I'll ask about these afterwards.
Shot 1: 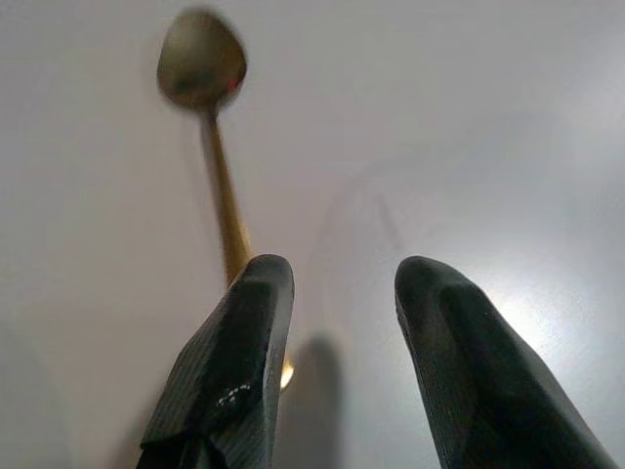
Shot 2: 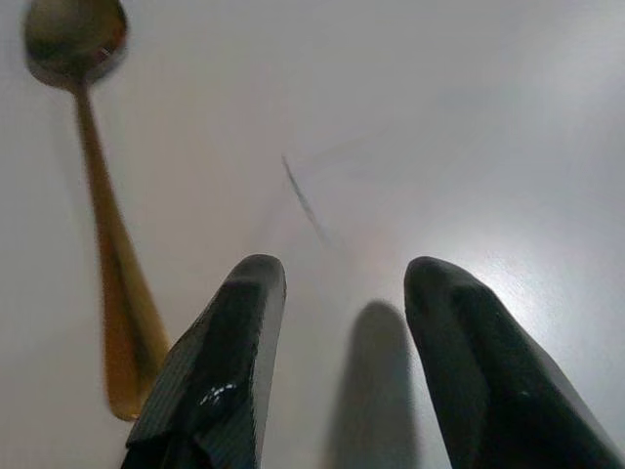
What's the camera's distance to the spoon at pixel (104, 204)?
12.9 centimetres.
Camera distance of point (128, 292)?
11.6 centimetres.
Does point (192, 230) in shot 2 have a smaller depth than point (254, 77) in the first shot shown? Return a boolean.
True
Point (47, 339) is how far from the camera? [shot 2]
11.0 centimetres.
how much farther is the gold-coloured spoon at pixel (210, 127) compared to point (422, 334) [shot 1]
9.4 centimetres.
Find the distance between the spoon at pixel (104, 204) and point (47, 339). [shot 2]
4.3 centimetres.
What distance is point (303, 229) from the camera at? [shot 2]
12.7 centimetres.
